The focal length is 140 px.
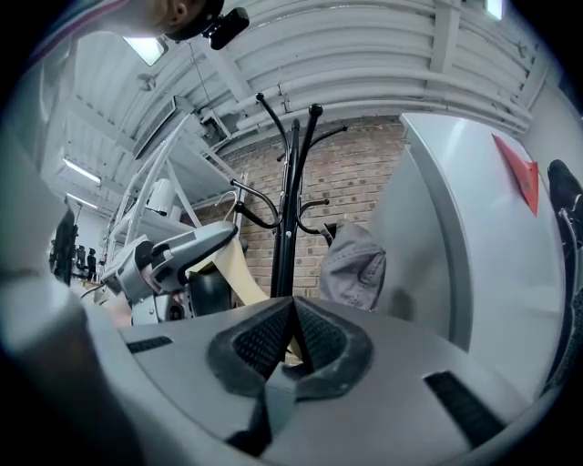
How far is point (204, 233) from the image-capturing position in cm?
13.4

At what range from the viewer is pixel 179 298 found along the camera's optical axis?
12.7 centimetres

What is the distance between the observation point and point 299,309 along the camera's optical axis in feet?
0.32

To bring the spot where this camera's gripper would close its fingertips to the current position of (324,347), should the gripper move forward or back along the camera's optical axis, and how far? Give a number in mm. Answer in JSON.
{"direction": "back", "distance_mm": 38}

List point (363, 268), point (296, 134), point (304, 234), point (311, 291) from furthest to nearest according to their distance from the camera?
point (304, 234)
point (311, 291)
point (296, 134)
point (363, 268)

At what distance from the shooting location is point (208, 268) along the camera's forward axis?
165 millimetres

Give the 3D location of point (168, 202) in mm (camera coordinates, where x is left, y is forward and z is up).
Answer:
(706, 609, 158)

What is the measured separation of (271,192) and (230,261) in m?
0.92

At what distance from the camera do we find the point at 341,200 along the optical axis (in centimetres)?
81.9

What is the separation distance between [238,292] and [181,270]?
6.7cm

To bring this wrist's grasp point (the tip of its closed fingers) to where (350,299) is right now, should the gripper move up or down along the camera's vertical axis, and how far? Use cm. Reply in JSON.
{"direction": "down", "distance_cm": 6.2}

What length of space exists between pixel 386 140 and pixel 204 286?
1.32m

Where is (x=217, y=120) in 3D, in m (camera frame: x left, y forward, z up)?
(0.719, 0.992, 1.036)

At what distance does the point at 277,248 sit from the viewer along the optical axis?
321 mm

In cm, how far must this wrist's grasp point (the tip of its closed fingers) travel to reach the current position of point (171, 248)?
12.3

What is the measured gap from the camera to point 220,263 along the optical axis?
0.504 feet

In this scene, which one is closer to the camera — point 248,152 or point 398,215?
point 398,215

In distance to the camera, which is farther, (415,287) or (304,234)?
(304,234)

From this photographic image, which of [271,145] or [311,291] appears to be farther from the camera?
[271,145]

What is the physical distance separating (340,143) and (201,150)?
1474 millimetres

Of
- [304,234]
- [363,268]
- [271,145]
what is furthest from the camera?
[271,145]

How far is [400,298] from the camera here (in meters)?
0.30

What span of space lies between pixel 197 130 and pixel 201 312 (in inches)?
68.06

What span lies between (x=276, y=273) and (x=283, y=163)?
99.7 centimetres

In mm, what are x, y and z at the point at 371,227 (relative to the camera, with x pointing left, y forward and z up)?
(-351, 577, 16)

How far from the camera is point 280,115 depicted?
972 millimetres

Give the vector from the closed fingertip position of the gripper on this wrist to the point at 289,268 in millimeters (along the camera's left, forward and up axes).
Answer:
(3, 203, -36)
